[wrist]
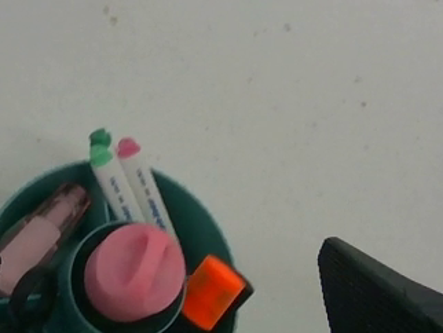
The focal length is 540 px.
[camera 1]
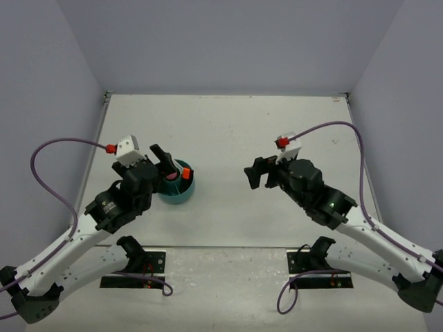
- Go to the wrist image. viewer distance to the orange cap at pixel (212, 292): 289 millimeters
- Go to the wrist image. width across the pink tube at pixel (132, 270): 48 millimeters
